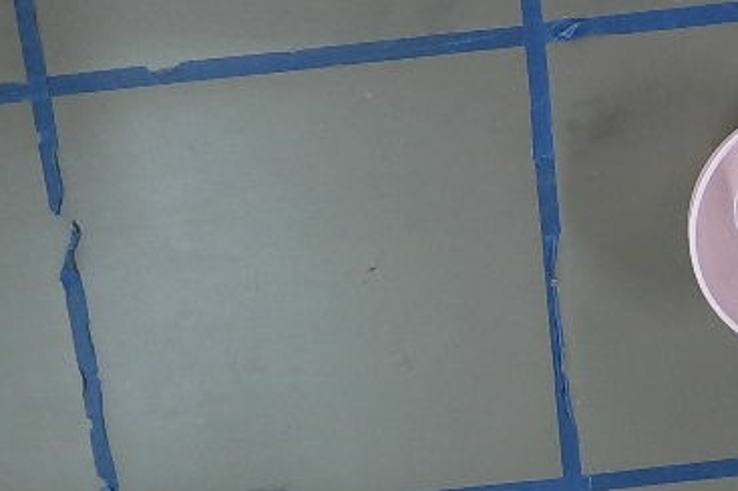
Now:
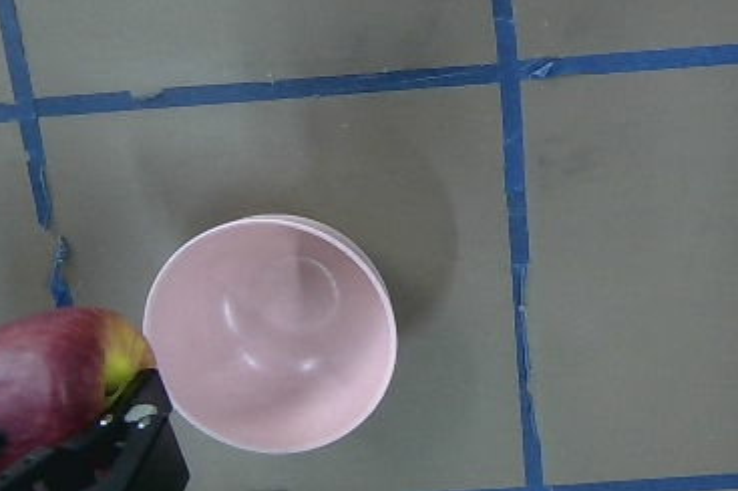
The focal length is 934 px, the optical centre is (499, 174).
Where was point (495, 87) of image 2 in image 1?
[521, 51]
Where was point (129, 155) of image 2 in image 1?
[146, 134]
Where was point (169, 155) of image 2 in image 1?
[187, 132]
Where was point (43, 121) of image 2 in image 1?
[56, 101]
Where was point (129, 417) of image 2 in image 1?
moved
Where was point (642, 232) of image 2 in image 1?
[674, 197]
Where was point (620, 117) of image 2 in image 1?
[647, 78]
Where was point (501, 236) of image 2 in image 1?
[530, 206]
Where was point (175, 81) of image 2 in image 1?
[194, 54]
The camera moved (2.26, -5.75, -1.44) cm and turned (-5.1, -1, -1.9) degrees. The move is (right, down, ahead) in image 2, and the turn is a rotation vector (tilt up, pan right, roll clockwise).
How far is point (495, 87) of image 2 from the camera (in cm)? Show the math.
In image 1: (521, 51)
Lens distortion: small
Corrected for the turn = (521, 51) rotated by (5.1, 1, 1.9) degrees = (543, -34)
Shift in y = -34 - 87 = -121 px
Pixels from centre = -34 - 174 = -208 px
Depth = (focal length · move down - pixels from centre · move ahead) / shift = (934 · (-5.75) - (-208) · (-1.44)) / (-121) = (-5370.5 - 299.52) / (-121) = -5670.02 / (-121) = 46.9 cm
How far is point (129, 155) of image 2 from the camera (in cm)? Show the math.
In image 1: (146, 134)
Lens distortion: small
Corrected for the turn = (146, 134) rotated by (5.1, 1, 1.9) degrees = (165, 39)
Shift in y = 39 - 155 = -116 px
Pixels from centre = 39 - 174 = -135 px
Depth = (focal length · move down - pixels from centre · move ahead) / shift = (934 · (-5.75) - (-135) · (-1.44)) / (-116) = (-5370.5 - 194.4) / (-116) = -5564.9 / (-116) = 48.0 cm
